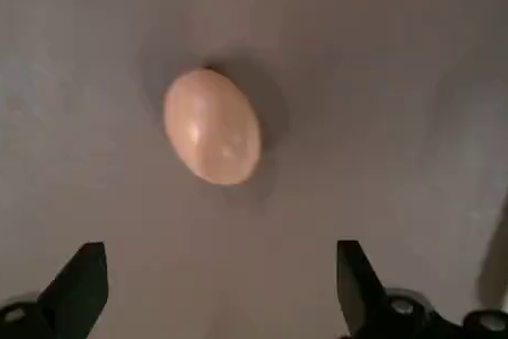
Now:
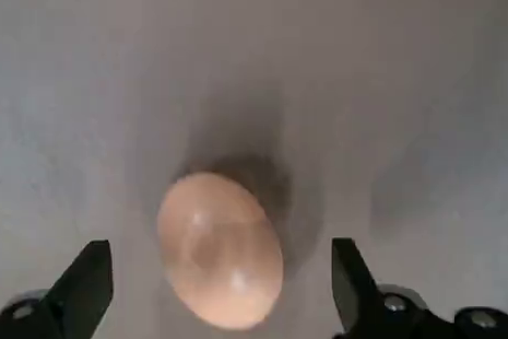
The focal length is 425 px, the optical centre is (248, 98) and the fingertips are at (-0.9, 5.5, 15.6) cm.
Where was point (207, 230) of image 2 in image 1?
[203, 117]
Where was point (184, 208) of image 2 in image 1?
[185, 101]
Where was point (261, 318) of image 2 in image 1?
[245, 177]
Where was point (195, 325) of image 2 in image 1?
[192, 184]
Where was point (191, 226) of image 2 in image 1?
[192, 116]
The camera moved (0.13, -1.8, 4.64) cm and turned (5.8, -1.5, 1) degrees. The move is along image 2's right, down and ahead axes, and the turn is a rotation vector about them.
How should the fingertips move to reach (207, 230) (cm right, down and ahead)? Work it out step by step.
In image 1: (203, 117)
Lens distortion: small
Without the rotation = (203, 117) rotated by (-5.8, 1.5, -1) degrees = (215, 161)
Disparity in y = 161 - 230 = -69 px
Pixels from centre = 161 - 98 = 63 px
Depth = (focal length · move down - pixels from centre · move ahead) / disparity = (425 · (-1.8) - 63 · 4.64) / (-69) = (-765 - 292.32) / (-69) = -1057.32 / (-69) = 15.3 cm
Right of the camera = (x - centre x) · depth / focal length = (207 - 248) · 15.3 / 425 = -1.5 cm
Down from the camera = (y - centre y) · depth / focal length = (230 - 98) · 15.3 / 425 = 4.8 cm
From the fingertips = (right, down, depth) - fingertips = (-1.5, 4.8, 15.3) - (-0.9, 5.5, 15.6) = (-0.6, -0.7, -0.3) cm
Would the fingertips close on that exact spot? yes
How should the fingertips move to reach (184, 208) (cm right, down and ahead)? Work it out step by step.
In image 1: (185, 101)
Lens distortion: small
Without the rotation = (185, 101) rotated by (-5.8, 1.5, -1) degrees = (196, 145)
Disparity in y = 145 - 208 = -63 px
Pixels from centre = 145 - 98 = 47 px
Depth = (focal length · move down - pixels from centre · move ahead) / disparity = (425 · (-1.8) - 47 · 4.64) / (-63) = (-765 - 218.08) / (-63) = -983.08 / (-63) = 15.6 cm
Right of the camera = (x - centre x) · depth / focal length = (184 - 248) · 15.6 / 425 = -2.3 cm
Down from the camera = (y - centre y) · depth / focal length = (208 - 98) · 15.6 / 425 = 4.0 cm
From the fingertips = (right, down, depth) - fingertips = (-2.3, 4.0, 15.6) - (-0.9, 5.5, 15.6) = (-1.4, -1.5, 0.0) cm
Would the fingertips close on that exact spot? maybe
